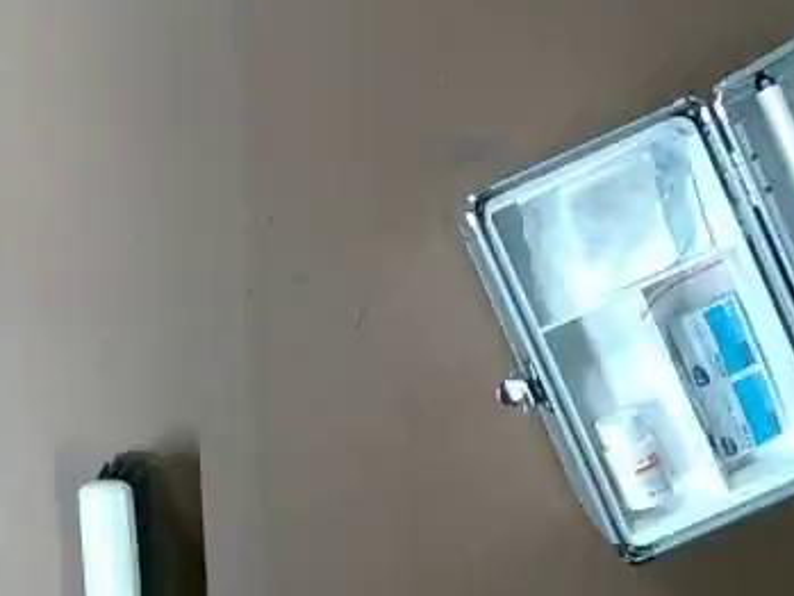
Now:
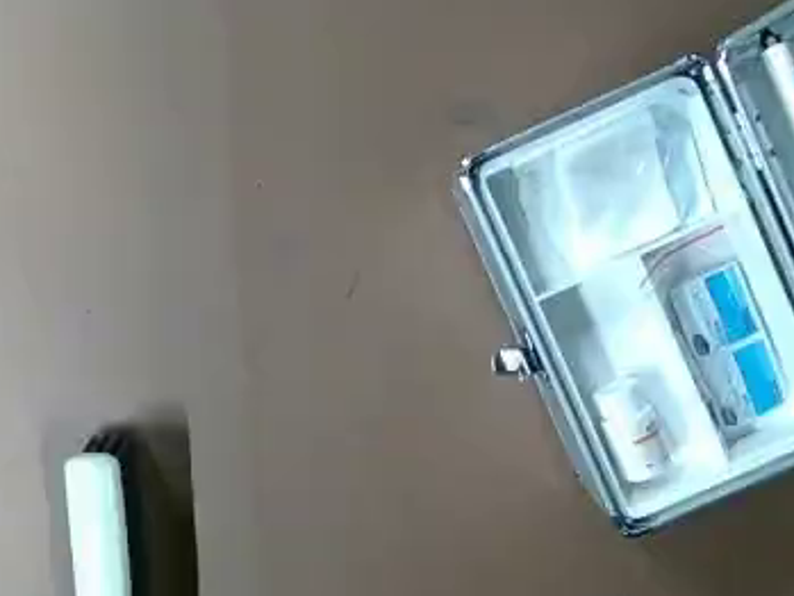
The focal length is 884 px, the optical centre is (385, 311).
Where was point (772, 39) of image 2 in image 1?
[766, 82]
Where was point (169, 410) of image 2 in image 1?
[181, 436]
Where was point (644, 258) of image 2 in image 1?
[645, 291]
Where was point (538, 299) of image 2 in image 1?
[542, 331]
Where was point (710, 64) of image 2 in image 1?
[707, 105]
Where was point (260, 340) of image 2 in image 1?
[270, 370]
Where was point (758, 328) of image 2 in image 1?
[757, 360]
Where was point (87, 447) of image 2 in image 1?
[101, 473]
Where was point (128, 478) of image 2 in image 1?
[141, 505]
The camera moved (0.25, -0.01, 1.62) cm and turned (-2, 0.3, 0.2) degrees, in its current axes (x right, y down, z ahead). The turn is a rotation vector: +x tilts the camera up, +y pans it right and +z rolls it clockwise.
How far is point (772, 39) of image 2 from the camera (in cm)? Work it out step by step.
Same point in image 1: (766, 82)
Lens distortion: small
With the camera's turn undone = (766, 82) rotated by (2, -0.3, -0.2) degrees = (763, 48)
Parallax in x = 763 - 772 = -9 px, too small to triangulate
Depth: about 49.2 cm
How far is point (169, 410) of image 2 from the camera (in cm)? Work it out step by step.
Same point in image 1: (181, 436)
Lens distortion: small
With the camera's turn undone = (181, 436) rotated by (2, -0.3, -0.2) degrees = (177, 406)
Parallax in x = 177 - 169 = 8 px, too small to triangulate
Depth: about 64.8 cm
